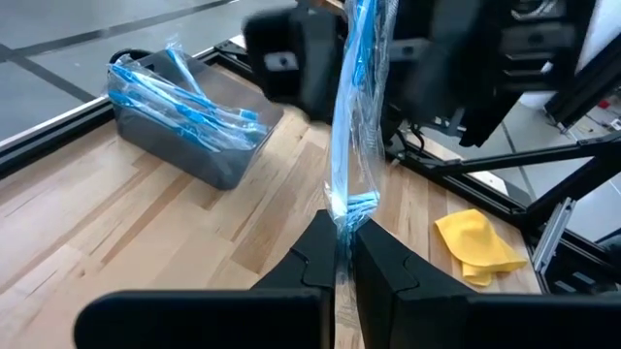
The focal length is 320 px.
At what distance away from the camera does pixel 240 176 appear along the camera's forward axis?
0.424 meters

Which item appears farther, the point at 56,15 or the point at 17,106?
the point at 56,15

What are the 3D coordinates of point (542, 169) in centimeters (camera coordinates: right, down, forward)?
(258.1, -9.0, 348.4)

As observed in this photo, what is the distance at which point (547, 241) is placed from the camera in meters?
0.601

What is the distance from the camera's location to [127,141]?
413 millimetres

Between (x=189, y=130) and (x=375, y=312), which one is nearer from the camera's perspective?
(x=375, y=312)

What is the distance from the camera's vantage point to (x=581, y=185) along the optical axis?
0.581 metres

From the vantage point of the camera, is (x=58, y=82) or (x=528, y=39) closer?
(x=528, y=39)

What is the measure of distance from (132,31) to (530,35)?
8.941ft

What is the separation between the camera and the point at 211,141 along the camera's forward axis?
15.34 inches

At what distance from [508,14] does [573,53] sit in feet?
0.127

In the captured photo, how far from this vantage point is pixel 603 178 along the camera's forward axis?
56.1cm

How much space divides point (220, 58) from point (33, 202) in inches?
17.07

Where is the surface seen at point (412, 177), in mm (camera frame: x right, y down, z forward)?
(207, 2, 648)

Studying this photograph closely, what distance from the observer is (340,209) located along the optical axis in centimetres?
9.9

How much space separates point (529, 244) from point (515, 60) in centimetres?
61.3

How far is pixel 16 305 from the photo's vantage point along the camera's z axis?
0.826ft
